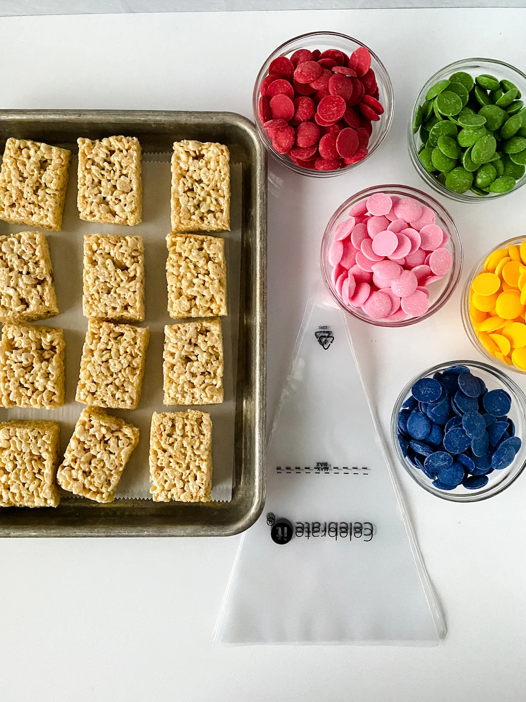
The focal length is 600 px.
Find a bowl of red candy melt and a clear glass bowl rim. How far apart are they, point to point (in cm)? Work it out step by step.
Bowl of red candy melt: at (322, 103), depth ≈ 41.2 cm
Clear glass bowl rim: at (384, 119), depth ≈ 45.3 cm
Gap in the image plane ≈ 5.1 cm
Depth gap = 45.3 - 41.2 = 4.1 cm
Total distance = √(gap in the image plane² + depth gap²) = √(5.1² + 4.1²) = 6.5 cm
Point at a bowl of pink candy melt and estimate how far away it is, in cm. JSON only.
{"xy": [391, 256], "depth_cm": 42.1}
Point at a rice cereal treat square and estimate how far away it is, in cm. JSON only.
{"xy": [97, 455], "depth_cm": 45.0}
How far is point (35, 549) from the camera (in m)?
0.48
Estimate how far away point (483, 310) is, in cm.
43.6
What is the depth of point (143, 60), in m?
0.48
